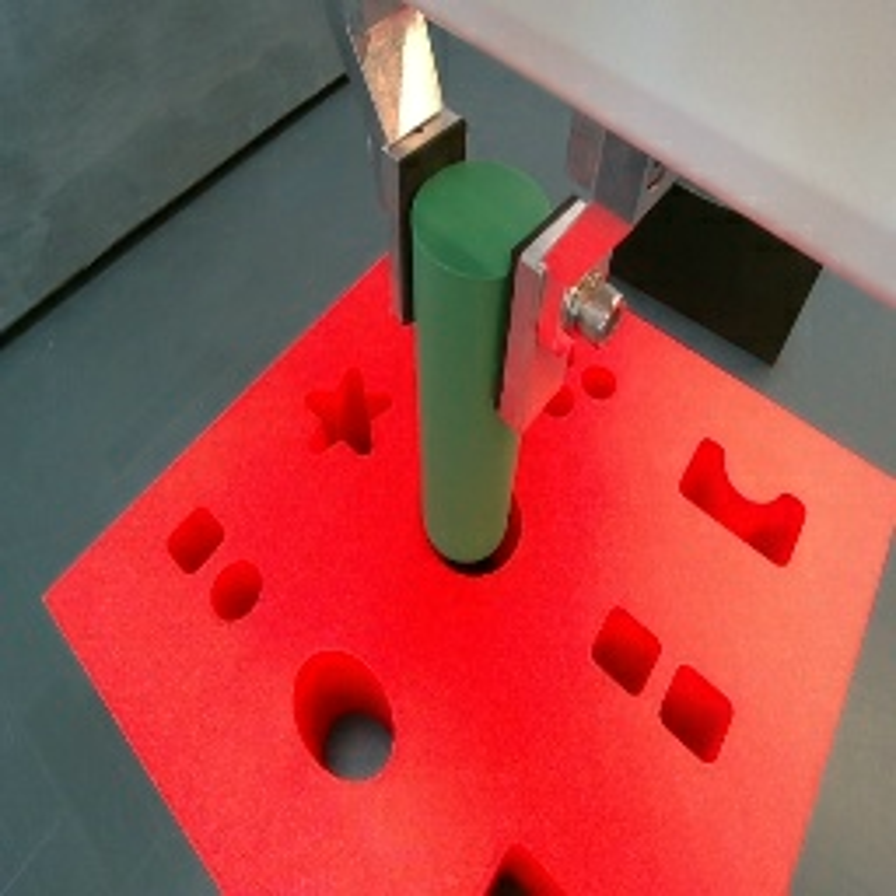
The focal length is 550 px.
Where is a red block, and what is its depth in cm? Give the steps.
Location: (645, 691)
Edge pixels: (101, 539), (846, 686)
Apparent span = √((846 - 101)² + (686 - 539)²) = 759 px
Real span ≈ 26.0 cm
Distance = focal length · real span / apparent span = 550 · 26.0 / 759 = 18.8 cm
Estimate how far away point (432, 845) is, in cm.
15.6
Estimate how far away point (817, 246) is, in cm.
6.3
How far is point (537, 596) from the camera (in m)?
0.190
